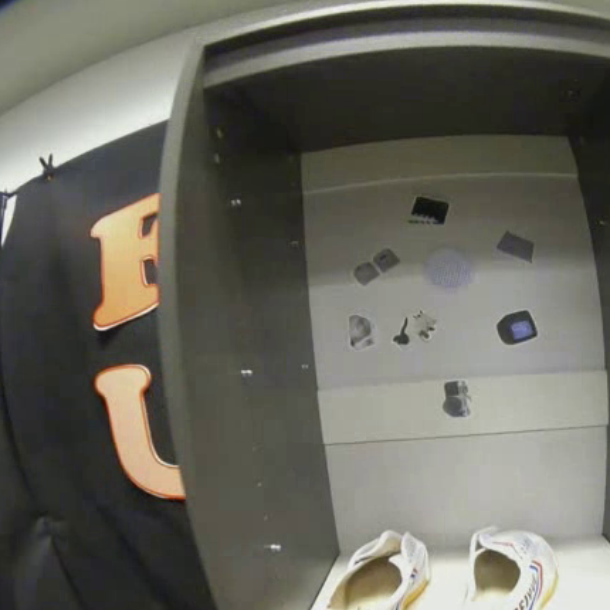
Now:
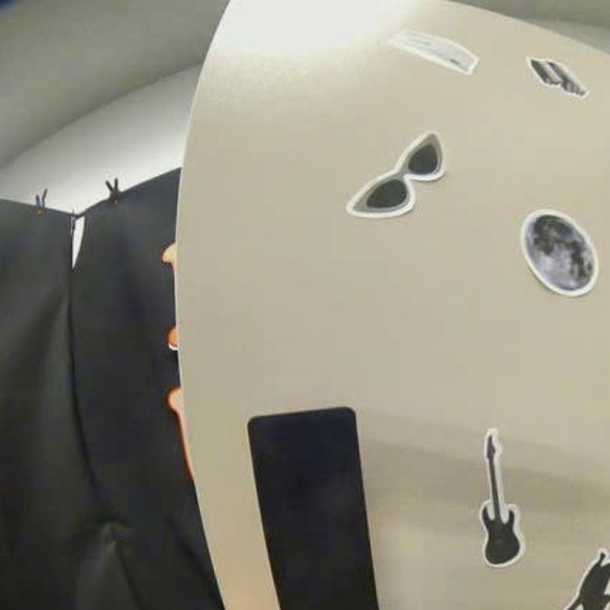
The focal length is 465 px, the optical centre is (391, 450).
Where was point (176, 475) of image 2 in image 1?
[105, 465]
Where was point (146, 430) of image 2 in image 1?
[75, 416]
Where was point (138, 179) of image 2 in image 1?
[72, 153]
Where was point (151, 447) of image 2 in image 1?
[80, 434]
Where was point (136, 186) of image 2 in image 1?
[71, 161]
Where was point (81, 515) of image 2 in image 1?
[14, 511]
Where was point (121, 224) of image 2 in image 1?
[52, 201]
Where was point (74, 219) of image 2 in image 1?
[5, 197]
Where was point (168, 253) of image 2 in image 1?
[98, 228]
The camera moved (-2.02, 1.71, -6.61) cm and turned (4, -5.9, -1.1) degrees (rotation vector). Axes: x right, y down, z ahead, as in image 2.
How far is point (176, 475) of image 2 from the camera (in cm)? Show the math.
Same point in image 1: (105, 465)
Lens distortion: too large to triangulate
Estimated depth ≈ 84.7 cm
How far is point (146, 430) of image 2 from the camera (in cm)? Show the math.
Same point in image 1: (75, 416)
Lens distortion: too large to triangulate
Estimated depth ≈ 85.4 cm
